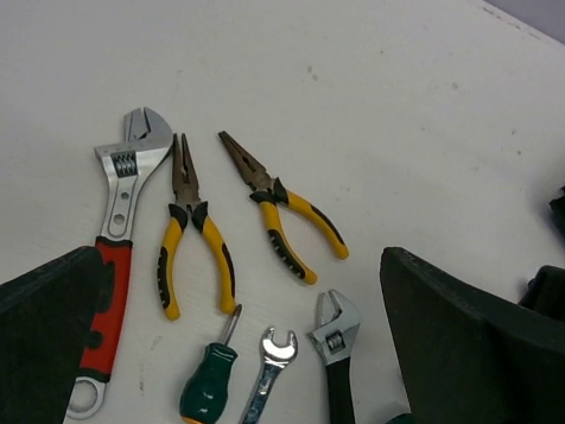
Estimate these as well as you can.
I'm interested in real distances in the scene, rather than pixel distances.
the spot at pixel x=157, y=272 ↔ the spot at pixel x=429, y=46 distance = 16 inches.
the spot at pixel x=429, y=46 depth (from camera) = 22 inches.
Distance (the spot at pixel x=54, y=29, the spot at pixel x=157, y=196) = 7 inches.
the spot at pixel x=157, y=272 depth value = 15 inches.
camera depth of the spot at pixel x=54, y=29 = 16 inches.
